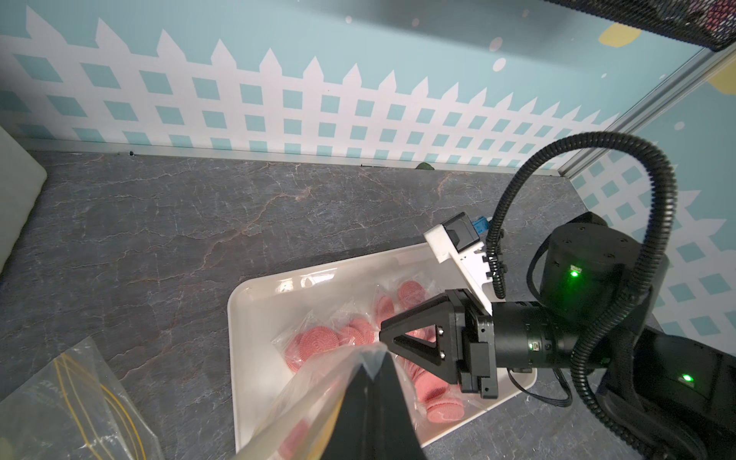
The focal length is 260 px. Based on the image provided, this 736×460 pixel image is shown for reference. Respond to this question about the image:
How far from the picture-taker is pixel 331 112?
0.444 m

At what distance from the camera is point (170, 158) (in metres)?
0.401

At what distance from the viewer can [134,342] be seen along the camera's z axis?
0.285m

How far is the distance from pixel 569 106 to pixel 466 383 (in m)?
0.580

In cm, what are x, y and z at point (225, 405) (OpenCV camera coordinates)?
(-15.9, 18.6, 28.0)

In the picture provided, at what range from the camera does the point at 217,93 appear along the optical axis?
38.1 centimetres

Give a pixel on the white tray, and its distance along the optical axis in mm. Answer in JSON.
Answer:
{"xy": [246, 296], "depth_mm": 323}

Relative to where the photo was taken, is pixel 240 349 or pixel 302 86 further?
pixel 302 86

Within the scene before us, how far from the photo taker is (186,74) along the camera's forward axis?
1.157 ft

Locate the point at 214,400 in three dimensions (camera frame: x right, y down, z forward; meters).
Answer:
(-0.170, 0.181, 0.279)

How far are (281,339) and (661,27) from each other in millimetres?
489

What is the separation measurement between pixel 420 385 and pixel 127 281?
0.370 meters

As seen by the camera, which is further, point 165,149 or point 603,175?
point 603,175

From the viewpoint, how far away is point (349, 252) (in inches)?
16.00

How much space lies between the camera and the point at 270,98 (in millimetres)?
404

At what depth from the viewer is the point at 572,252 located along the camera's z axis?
0.593 feet

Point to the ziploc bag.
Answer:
(315,382)

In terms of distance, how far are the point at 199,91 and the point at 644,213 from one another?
0.890 metres

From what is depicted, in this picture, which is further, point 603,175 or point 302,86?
point 603,175
